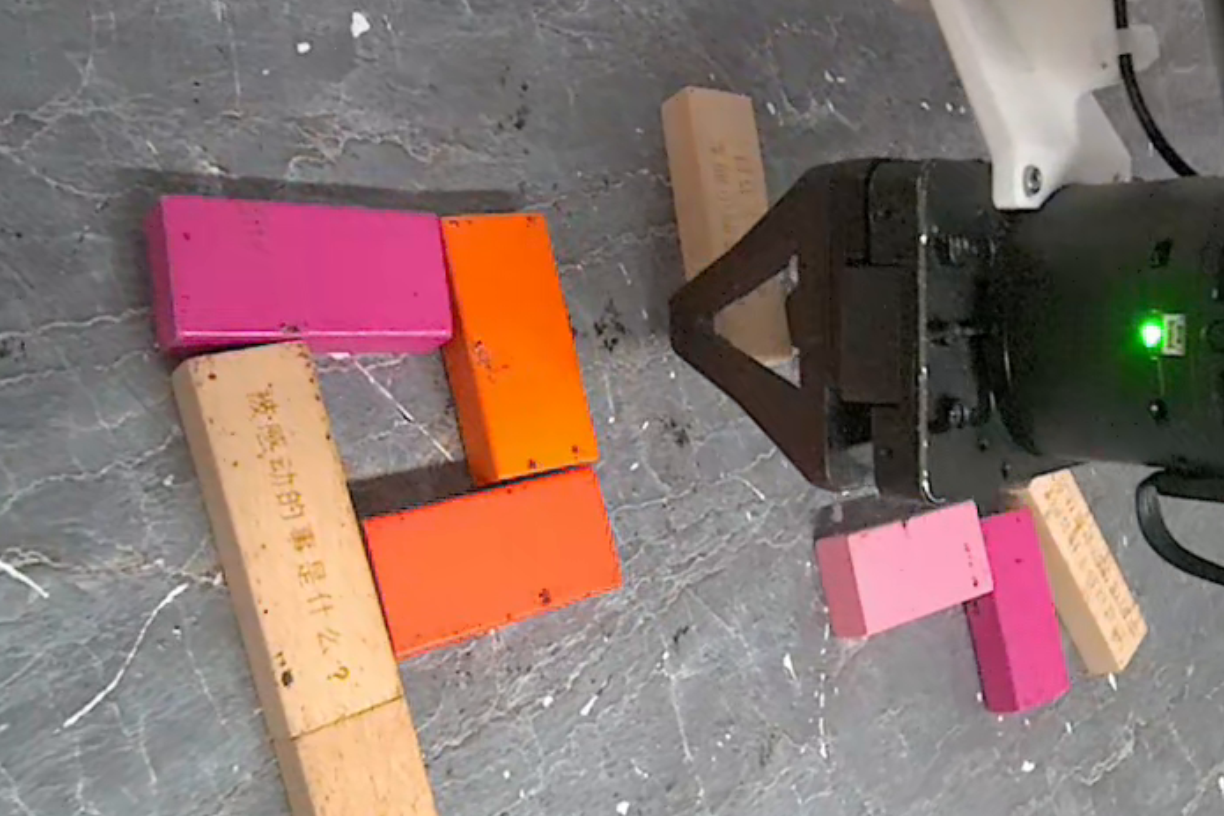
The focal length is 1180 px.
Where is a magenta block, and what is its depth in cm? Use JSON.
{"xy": [258, 270], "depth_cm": 24.8}
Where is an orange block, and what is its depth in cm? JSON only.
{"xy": [492, 556], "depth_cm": 27.1}
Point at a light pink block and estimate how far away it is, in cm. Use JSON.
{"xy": [904, 571], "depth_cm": 35.7}
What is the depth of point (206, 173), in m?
0.26
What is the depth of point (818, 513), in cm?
35.9
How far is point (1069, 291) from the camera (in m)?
0.24
